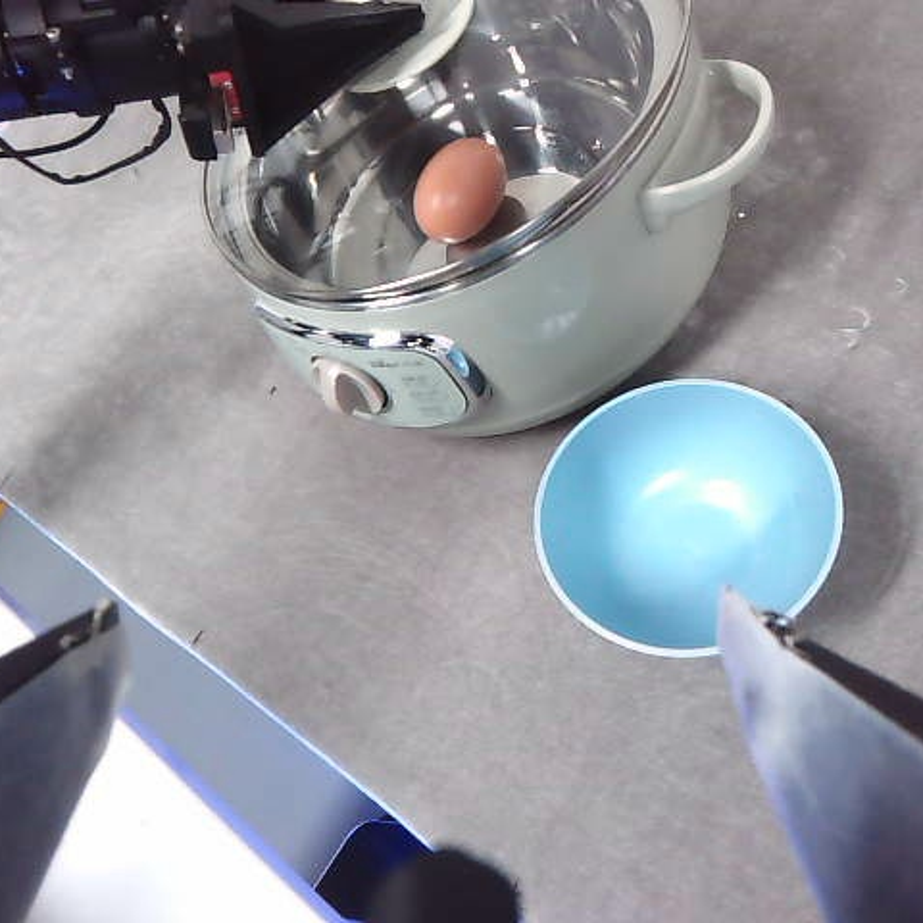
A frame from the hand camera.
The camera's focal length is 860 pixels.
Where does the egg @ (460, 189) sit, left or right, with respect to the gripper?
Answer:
I'd say right.
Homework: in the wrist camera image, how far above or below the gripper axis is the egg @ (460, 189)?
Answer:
Jog 1.6 inches up.
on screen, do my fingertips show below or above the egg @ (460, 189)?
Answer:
In the picture, the fingertips are below the egg @ (460, 189).
